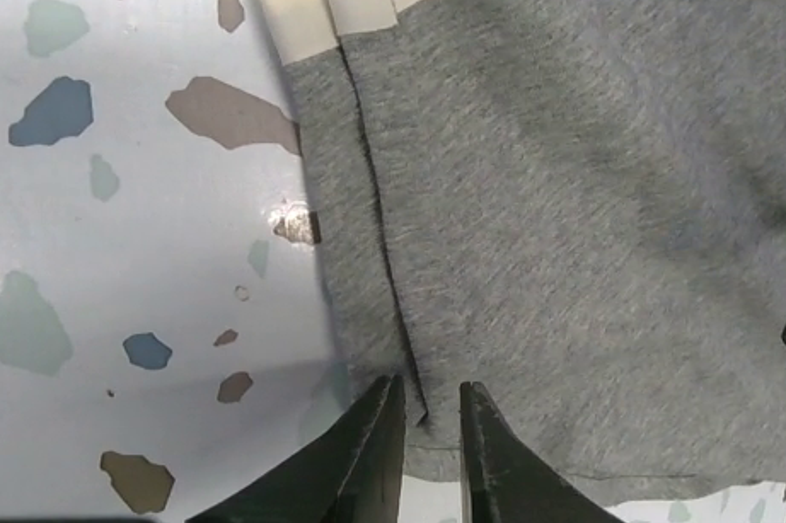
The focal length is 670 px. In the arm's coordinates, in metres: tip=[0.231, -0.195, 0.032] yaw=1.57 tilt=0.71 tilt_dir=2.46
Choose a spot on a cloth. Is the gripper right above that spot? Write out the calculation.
Cloth: pixel (556, 74)
Spot straight below the gripper: (395, 360)
Error right in the image ~ 0.035 m
Error up in the image ~ 0.068 m
Image right, in the arm's axes = (cos(yaw), sin(yaw)) = (cos(1.57), sin(1.57)) = (0.001, 1.000)
Image up, in the arm's axes = (-sin(yaw), cos(yaw)) = (-1.000, 0.001)
Move = error right * image right + error up * image up = 0.035 * (0.001, 1.000) + 0.068 * (-1.000, 0.001) = (-0.068, 0.035) m
New position = tip + move = (0.231, -0.195) + (-0.068, 0.035) = (0.163, -0.160) m
Length of the move = sqrt((-0.068)**2 + 0.035**2) = 0.076 m
Lined up (within 0.02 m)? 0.076 >= 0.02, so no
